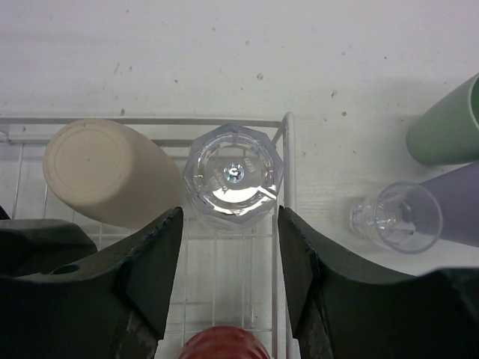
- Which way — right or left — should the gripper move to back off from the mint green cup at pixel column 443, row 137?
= left
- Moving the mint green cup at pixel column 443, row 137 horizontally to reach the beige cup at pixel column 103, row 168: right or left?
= left
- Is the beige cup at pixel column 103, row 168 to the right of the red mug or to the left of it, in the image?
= left
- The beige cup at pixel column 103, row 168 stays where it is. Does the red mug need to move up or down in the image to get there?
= up
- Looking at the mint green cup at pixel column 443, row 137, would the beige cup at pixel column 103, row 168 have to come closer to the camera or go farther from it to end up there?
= farther
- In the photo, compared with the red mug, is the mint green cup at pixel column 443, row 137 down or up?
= up
